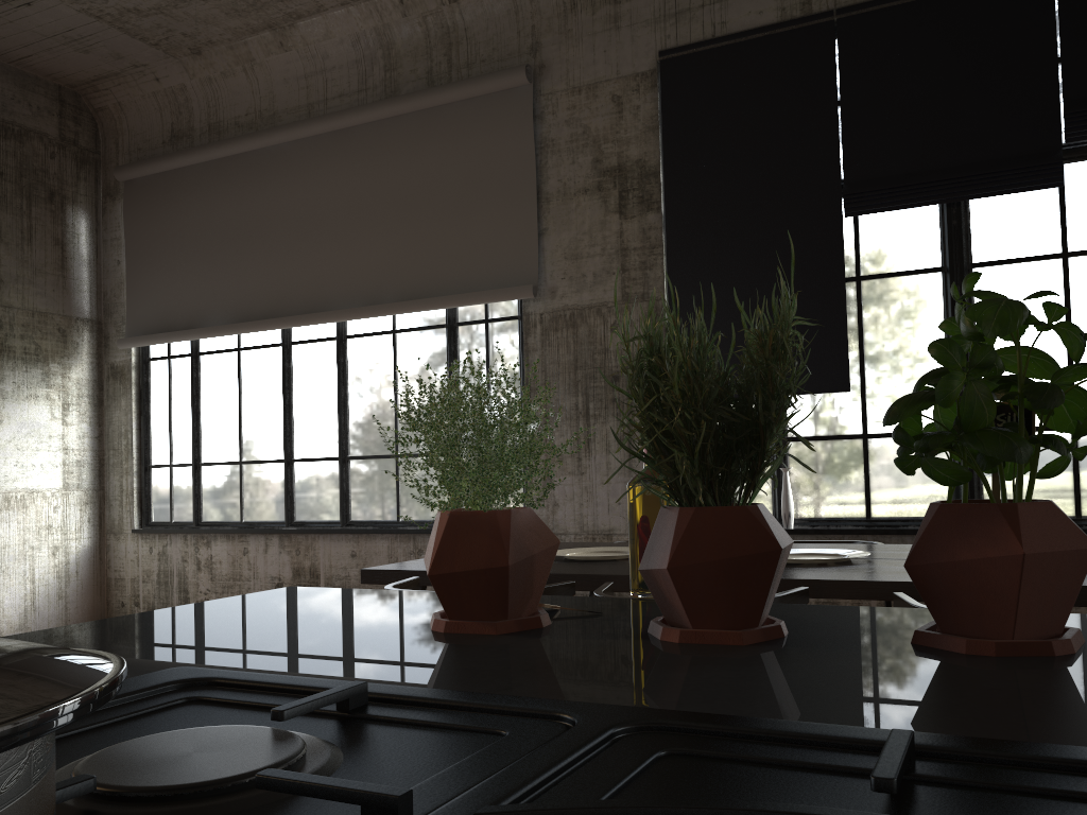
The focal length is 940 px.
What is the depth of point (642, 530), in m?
1.13
